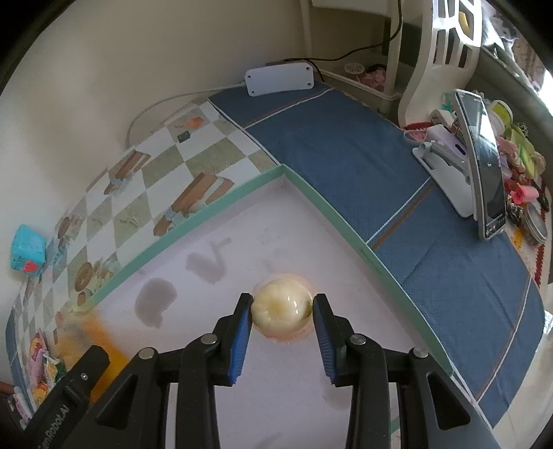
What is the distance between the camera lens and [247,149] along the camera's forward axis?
0.782 feet

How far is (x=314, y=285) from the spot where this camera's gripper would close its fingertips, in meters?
0.04

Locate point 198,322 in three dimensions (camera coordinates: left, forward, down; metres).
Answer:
(0.069, 0.162, 0.067)

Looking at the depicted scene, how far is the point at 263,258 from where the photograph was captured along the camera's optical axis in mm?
180

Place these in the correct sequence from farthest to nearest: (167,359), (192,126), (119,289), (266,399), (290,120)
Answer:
(192,126)
(290,120)
(119,289)
(266,399)
(167,359)

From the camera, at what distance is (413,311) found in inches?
4.91

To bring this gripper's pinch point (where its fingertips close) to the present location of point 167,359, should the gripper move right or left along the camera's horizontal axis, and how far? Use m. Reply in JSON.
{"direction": "left", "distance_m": 0.046}

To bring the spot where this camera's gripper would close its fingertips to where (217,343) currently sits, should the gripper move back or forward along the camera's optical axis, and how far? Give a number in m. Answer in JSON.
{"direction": "back", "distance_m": 0.055}

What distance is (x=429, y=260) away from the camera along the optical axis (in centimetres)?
16.3

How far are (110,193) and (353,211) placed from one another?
1.146 feet

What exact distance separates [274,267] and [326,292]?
4.7cm

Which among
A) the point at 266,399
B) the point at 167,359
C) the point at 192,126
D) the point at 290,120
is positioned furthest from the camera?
the point at 192,126

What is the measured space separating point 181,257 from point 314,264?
0.12 m

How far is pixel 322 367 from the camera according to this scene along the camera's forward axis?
0.14m

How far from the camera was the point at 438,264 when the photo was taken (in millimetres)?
160

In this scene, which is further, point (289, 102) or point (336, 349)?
point (289, 102)

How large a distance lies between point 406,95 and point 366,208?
193 millimetres

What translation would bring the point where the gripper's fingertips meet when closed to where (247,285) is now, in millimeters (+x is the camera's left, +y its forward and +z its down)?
(28, 42, -2)

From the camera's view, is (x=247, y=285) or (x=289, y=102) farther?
(x=289, y=102)

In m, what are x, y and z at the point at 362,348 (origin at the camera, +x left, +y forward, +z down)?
(-0.031, 0.069, 0.040)

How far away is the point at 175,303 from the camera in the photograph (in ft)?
0.56

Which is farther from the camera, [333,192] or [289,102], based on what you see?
[289,102]

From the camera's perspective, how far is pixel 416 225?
0.585ft

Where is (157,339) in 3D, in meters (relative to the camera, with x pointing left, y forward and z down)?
(0.114, 0.158, 0.089)

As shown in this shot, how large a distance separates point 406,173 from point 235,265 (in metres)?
0.21

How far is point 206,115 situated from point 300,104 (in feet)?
0.50

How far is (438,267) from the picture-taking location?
15.9cm
